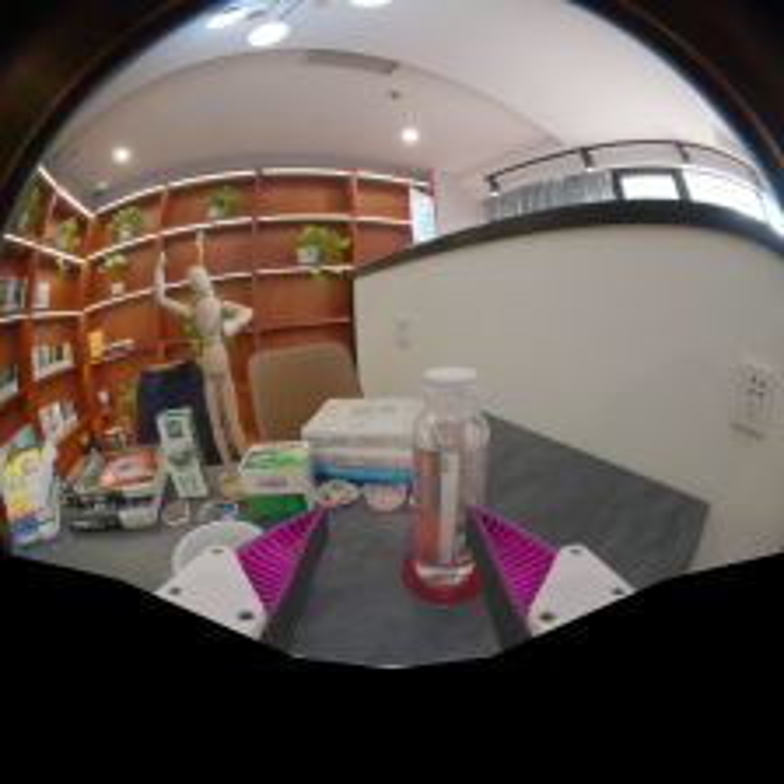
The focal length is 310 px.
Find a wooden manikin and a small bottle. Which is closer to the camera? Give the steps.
Wooden manikin: pixel (218, 386), depth ≈ 36.2 cm
Small bottle: pixel (449, 435), depth ≈ 20.0 cm
Depths: 20.0 < 36.2
Closer to the camera: small bottle
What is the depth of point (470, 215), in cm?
254.6
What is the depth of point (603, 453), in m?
0.419
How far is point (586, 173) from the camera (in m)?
1.488
